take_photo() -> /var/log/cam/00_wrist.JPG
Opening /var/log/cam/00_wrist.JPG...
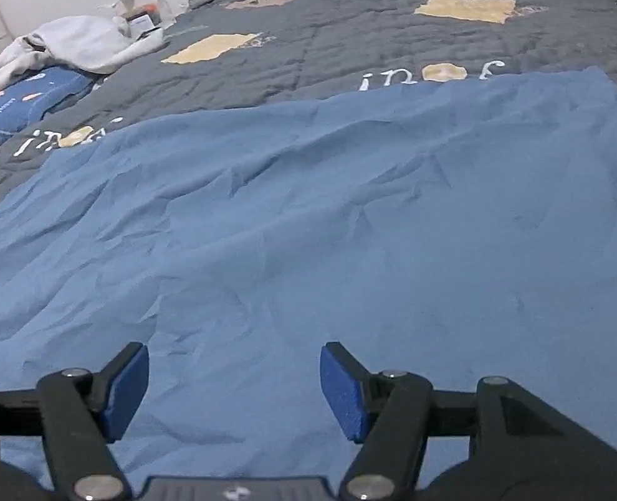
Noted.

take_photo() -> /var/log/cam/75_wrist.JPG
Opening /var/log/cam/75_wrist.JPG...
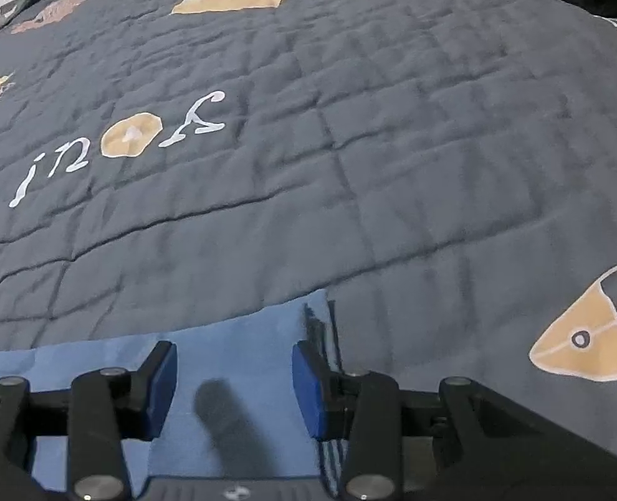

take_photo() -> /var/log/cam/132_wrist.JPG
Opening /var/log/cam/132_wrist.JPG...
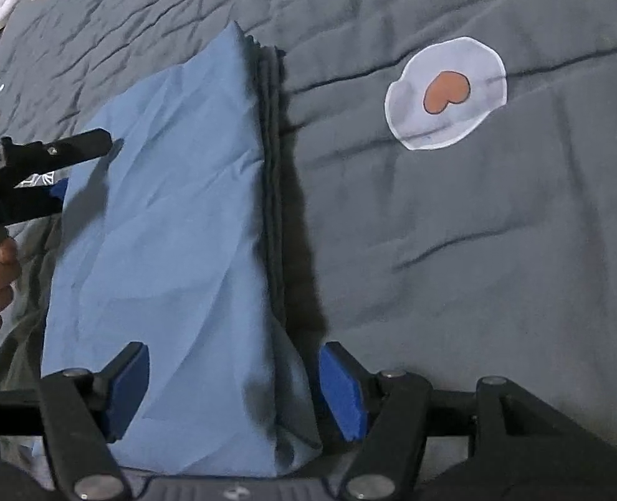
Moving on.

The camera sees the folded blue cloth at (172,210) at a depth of 0.23 metres.
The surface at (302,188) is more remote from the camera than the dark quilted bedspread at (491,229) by 0.06 metres.
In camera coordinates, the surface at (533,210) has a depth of 0.17 metres.
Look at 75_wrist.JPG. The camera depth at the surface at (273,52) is 0.40 metres.
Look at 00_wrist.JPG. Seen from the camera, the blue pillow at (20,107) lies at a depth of 0.85 metres.
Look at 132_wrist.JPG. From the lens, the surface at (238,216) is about 0.20 metres away.
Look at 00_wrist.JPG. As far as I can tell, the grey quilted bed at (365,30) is 0.74 metres from the camera.
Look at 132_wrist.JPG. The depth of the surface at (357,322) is 0.20 metres.
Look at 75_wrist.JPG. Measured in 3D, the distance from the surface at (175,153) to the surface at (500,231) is 0.23 metres.
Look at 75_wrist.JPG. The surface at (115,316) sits 0.23 metres from the camera.
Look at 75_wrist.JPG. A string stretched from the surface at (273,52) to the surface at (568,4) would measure 0.30 metres.
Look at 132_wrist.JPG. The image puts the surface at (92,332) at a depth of 0.24 metres.
